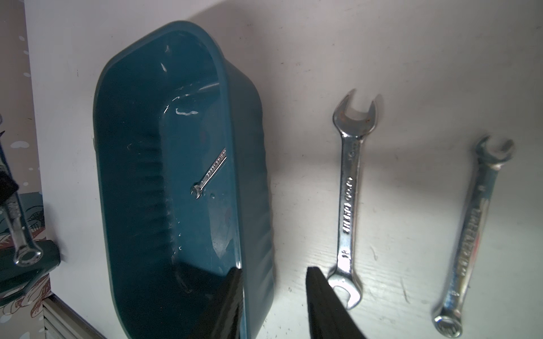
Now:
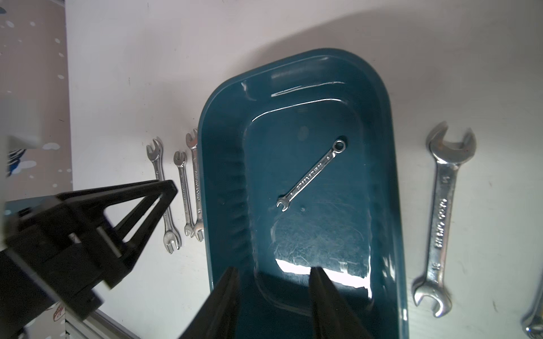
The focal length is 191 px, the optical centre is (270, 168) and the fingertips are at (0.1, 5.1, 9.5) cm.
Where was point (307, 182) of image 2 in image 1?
[215, 169]
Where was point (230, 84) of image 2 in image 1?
[111, 65]
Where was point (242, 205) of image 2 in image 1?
[159, 192]
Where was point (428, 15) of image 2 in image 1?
out of view
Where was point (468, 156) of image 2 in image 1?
[371, 127]
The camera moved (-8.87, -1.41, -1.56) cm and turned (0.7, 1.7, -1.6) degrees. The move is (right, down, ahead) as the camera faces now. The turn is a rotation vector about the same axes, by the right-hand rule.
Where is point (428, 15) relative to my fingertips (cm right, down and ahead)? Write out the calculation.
In image 1: out of view, so can't triangulate
Depth: about 15.8 cm
Right of the camera: about 13.1 cm
Down from the camera: about -11.9 cm
From the fingertips = (right, down, depth) - fingertips = (13.1, -11.9, 15.8) - (0.1, 5.1, 9.5) = (13.0, -17.0, 6.3) cm
Would the fingertips close on that exact spot? no
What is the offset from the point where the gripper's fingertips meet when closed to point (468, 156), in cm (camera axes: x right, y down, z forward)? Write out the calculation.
In image 1: (371, 127)
Lens distortion: small
Without the rotation = (371, 127) rotated by (-0.7, -1.7, 1.6) degrees = (365, 133)
Shift in x = 365 - 468 = -103 px
Pixels from centre = 365 - 270 = 95 px
Depth = (focal length * move right - pixels from centre * move ahead) / shift = (191 * (-8.87) - 95 * (-1.56)) / (-103) = (-1694.17 - (-148.2)) / (-103) = -1545.97 / (-103) = 15.0 cm
Right of the camera: about 15.7 cm
Down from the camera: about -0.9 cm
From the fingertips = (right, down, depth) - fingertips = (15.7, -0.9, 15.0) - (0.1, 5.1, 9.5) = (15.6, -6.0, 5.5) cm
Would the fingertips close on that exact spot? no
